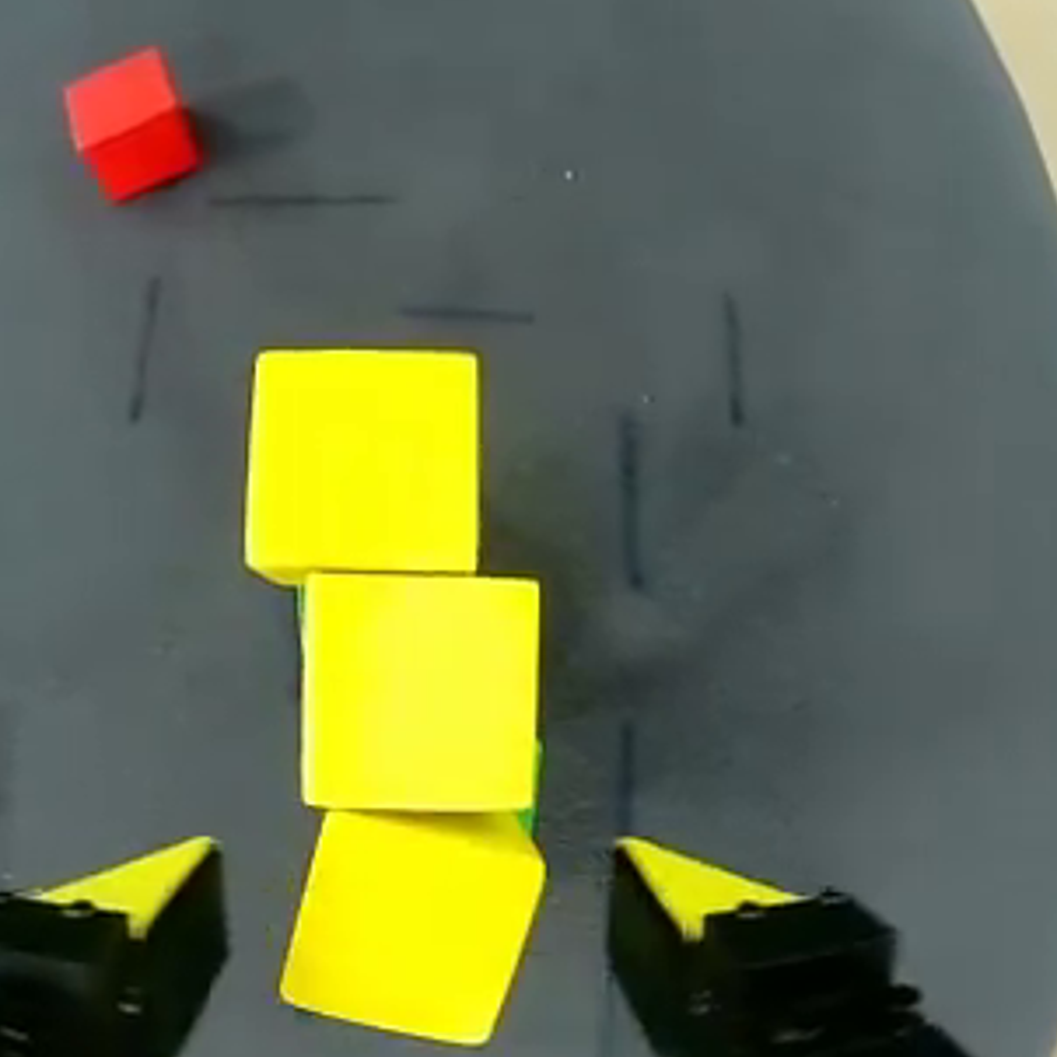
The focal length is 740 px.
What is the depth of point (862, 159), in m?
0.192
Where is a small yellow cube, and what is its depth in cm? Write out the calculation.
Pixel: (414, 663)
Edges: (302, 693), (537, 693)
Size in the image = 537 - 302 = 235 px
Physical size ≈ 2.9 cm
Distance from the camera = focal length × physical size / size in the image = 740 × 2.9 / 235 = 9.1 cm
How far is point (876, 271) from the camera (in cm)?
18.8
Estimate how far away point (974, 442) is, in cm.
18.5
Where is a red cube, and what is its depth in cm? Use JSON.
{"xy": [127, 131], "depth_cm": 16.0}
